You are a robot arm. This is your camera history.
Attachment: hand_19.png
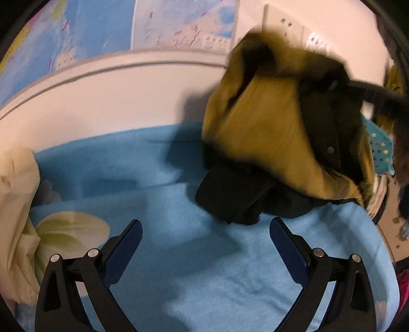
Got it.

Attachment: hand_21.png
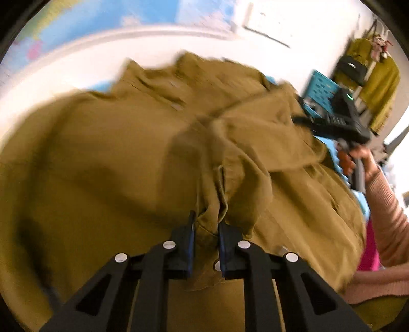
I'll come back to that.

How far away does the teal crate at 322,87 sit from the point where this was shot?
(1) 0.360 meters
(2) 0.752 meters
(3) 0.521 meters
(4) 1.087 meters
(3) 0.521 meters
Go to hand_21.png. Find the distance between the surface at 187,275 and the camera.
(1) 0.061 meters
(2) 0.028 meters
(1) 0.061 meters
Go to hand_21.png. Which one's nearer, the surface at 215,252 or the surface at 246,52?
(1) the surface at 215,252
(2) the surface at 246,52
(1) the surface at 215,252
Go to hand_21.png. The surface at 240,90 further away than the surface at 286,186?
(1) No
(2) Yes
(2) Yes
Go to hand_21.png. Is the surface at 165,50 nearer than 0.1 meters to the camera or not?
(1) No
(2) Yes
(1) No
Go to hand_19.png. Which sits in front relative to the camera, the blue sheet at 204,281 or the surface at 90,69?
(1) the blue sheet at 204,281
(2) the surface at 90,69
(1) the blue sheet at 204,281
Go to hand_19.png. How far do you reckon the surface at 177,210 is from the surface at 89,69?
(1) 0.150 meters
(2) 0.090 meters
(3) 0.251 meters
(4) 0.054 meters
(3) 0.251 meters
